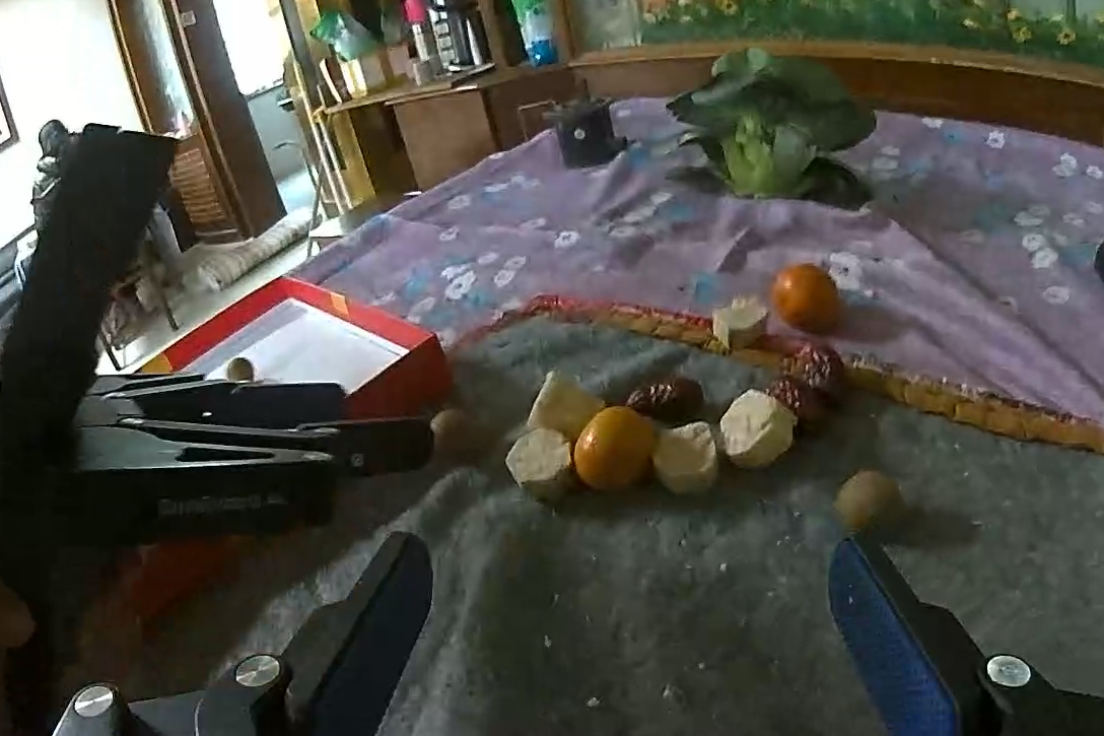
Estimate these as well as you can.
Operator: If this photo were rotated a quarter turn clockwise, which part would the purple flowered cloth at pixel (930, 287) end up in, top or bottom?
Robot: bottom
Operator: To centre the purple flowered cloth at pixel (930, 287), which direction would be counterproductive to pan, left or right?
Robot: left
